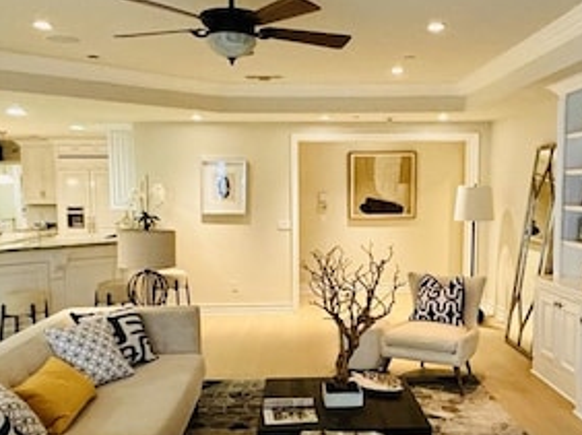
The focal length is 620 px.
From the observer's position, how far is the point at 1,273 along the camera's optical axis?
616 cm

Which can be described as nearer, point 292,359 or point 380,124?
point 292,359

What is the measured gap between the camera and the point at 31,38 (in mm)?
4959

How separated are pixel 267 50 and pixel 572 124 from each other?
8.35 ft

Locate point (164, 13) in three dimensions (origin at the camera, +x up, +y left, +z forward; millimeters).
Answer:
(1328, 818, 4220)

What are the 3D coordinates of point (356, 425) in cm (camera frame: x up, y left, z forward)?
(-106, -33, 307)

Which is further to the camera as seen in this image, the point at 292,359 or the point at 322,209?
the point at 322,209

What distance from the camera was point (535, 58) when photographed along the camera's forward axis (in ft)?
15.9

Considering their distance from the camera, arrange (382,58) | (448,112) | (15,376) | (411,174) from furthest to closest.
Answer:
(411,174)
(448,112)
(382,58)
(15,376)

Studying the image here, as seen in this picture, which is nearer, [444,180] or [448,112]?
[448,112]

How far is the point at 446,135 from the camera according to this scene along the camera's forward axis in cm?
782

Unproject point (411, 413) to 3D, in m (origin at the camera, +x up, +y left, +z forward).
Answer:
(-1.04, -0.64, 3.20)

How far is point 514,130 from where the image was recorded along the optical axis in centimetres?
700

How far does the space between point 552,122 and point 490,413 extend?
313cm

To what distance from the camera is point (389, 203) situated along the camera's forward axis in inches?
353

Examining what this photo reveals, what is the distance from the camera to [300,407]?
3329 millimetres

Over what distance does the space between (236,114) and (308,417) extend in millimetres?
4413

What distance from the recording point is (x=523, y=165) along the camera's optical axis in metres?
6.71

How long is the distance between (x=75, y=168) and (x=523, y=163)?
6883 mm

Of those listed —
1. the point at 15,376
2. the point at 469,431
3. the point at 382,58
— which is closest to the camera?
the point at 15,376

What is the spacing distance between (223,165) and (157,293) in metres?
1.89

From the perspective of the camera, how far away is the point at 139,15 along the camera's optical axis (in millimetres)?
4281

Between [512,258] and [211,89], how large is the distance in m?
3.84
